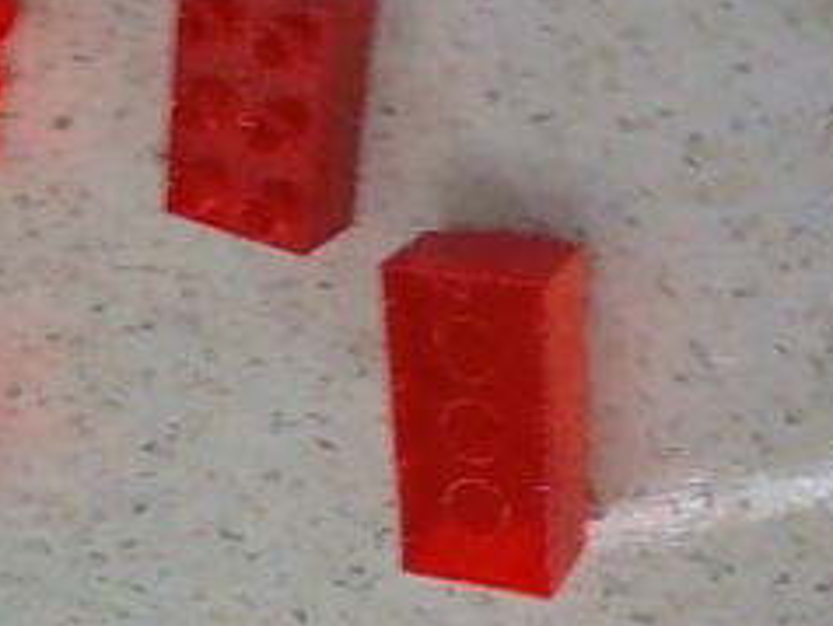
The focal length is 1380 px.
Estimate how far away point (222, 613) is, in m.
0.32
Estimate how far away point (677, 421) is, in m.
0.26
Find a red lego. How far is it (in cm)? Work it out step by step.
Location: (484, 302)
Edge pixels: (484, 231), (489, 584)
Size in the image = sqrt((489 - 484)^2 + (584 - 231)^2) = 353 px
Real size: about 6.6 cm
Depth = focal length * real size / size in the image = 1380 * 6.6 / 353 = 25.8 cm
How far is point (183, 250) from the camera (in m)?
0.29
